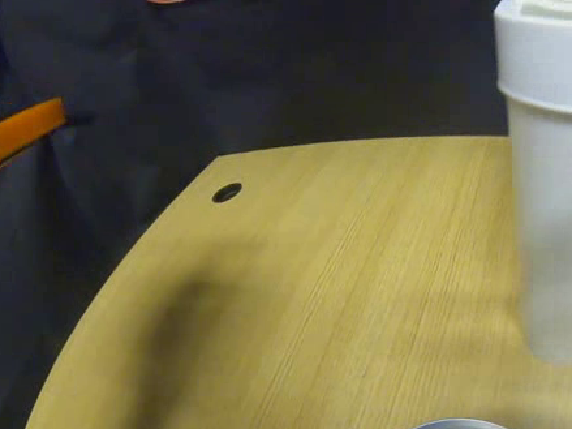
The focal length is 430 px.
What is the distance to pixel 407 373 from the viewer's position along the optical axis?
0.323 metres

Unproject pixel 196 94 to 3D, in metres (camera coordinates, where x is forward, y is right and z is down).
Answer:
(0.741, -0.183, -0.252)

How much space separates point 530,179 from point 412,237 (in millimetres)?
288

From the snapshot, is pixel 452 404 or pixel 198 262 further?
pixel 198 262

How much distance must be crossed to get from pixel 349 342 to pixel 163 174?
2.058 feet

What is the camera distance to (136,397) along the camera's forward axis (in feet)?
1.463

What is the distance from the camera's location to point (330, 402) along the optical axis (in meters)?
0.332

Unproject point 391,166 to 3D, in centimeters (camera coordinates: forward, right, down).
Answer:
(60.4, 15.0, -8.2)

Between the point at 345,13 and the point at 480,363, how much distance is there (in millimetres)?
508

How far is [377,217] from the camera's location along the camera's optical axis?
516mm

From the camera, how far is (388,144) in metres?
0.661

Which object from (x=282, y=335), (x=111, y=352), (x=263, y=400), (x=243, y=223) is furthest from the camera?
(x=243, y=223)

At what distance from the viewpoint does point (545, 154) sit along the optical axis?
0.536 feet

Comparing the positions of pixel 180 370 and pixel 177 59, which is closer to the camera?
pixel 180 370

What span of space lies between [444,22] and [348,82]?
18.9cm

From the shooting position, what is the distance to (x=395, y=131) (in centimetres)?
66.1

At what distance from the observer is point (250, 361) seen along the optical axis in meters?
0.412

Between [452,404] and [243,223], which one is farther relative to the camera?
[243,223]

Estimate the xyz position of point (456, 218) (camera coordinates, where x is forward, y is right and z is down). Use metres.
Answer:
(0.458, 0.196, 0.002)

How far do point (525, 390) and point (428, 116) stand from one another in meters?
0.480

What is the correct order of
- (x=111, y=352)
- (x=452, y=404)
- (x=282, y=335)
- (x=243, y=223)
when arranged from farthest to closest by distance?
(x=243, y=223) → (x=111, y=352) → (x=282, y=335) → (x=452, y=404)

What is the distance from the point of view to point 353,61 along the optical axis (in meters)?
0.576

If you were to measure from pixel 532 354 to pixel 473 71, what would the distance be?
42.0 cm
